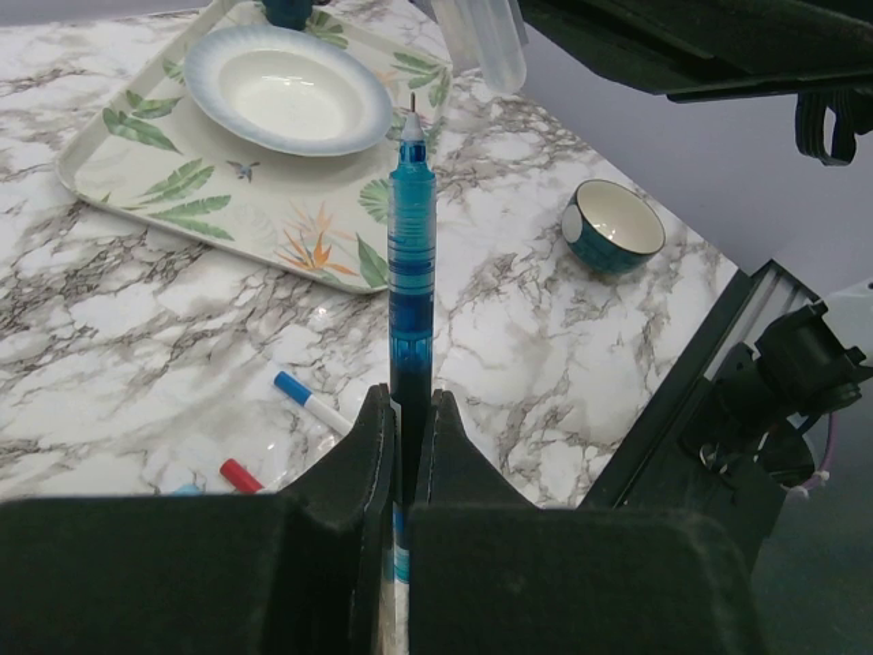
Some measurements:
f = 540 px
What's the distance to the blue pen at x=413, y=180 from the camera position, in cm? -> 9.9 cm
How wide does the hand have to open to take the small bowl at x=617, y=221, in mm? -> 109 mm
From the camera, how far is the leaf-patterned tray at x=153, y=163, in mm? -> 485 mm
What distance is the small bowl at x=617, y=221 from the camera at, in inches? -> 24.6 in
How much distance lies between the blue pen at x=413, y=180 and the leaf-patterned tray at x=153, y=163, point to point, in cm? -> 48.2 cm
